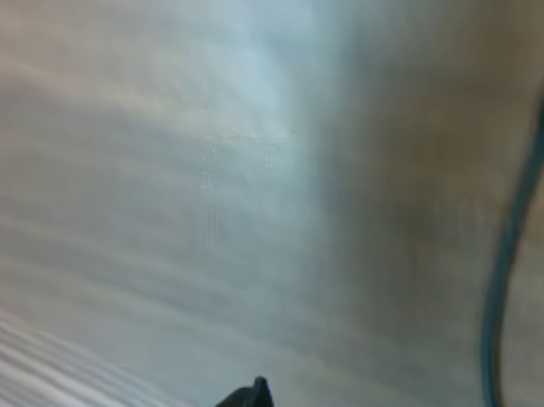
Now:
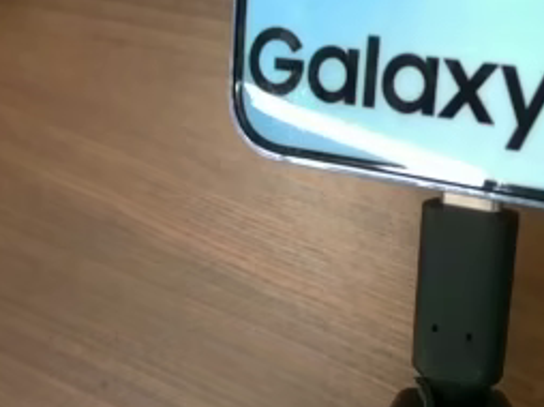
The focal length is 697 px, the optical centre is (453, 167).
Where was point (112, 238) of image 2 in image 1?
[23, 104]
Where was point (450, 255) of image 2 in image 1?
moved
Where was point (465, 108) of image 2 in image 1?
moved
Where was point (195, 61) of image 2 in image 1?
out of view
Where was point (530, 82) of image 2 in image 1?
moved
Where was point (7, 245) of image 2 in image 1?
out of view
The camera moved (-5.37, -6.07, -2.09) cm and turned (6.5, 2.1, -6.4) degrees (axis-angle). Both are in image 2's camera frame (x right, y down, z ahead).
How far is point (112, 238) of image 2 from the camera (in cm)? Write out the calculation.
Match in image 1: (23, 104)
Lens distortion: small
Corrected for the turn = (23, 104) rotated by (-6.5, -2.1, 6.4) degrees = (-4, 133)
Shift in x = -4 − 112 = -116 px
Pixels from centre = -4 − 453 = -457 px
Depth = (focal length × move right − pixels from centre × move ahead) ÷ shift = (697 × (-5.37) − (-457) × (-2.09)) ÷ (-116) = (-3742.89 − 955.13) ÷ (-116) = -4698.02 ÷ (-116) = 40.5 cm
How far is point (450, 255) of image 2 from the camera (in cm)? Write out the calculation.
Match in image 1: it moved, so can't triangulate
Depth ≈ 9.0 cm
